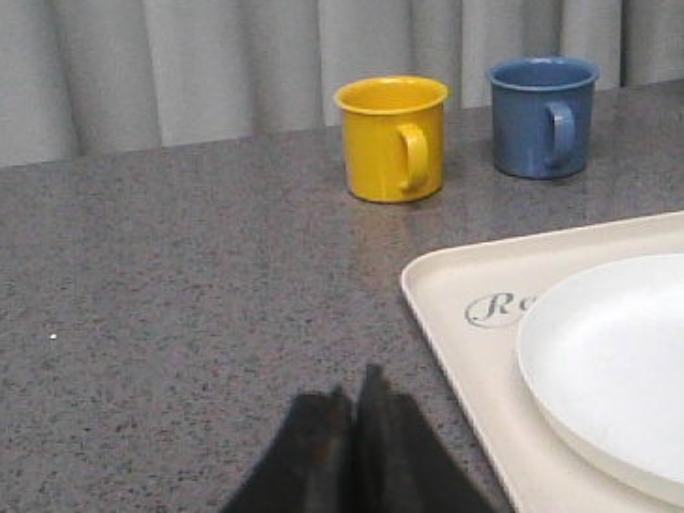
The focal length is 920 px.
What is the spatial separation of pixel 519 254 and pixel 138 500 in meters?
0.267

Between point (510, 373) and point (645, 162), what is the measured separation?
0.295 meters

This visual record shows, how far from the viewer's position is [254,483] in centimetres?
9.6

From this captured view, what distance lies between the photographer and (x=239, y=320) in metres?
0.506

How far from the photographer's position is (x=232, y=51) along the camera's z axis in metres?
0.756

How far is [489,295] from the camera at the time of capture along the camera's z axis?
19.98 inches

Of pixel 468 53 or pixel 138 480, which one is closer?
pixel 138 480

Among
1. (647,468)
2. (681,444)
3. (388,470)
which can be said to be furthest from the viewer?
(681,444)

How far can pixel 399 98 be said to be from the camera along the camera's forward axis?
0.656m

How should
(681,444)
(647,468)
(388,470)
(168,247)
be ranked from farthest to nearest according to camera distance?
(168,247)
(681,444)
(647,468)
(388,470)

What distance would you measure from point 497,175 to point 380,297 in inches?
7.57

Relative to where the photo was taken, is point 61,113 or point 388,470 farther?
point 61,113

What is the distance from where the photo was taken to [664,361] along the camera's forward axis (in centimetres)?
43.7

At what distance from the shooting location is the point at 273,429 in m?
0.416

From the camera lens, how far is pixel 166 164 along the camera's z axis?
2.421 ft

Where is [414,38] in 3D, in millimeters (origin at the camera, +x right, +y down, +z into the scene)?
(63, -189, 798)

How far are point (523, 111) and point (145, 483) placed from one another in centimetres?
37.5

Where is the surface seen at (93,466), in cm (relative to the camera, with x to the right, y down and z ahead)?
(-10.8, 9.1, 40.3)

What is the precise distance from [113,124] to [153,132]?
0.032 meters

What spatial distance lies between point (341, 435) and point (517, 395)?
12.93 inches

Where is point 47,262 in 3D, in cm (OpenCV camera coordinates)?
(-18.7, 0.4, 59.3)

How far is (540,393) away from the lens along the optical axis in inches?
16.17

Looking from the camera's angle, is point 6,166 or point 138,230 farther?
point 6,166
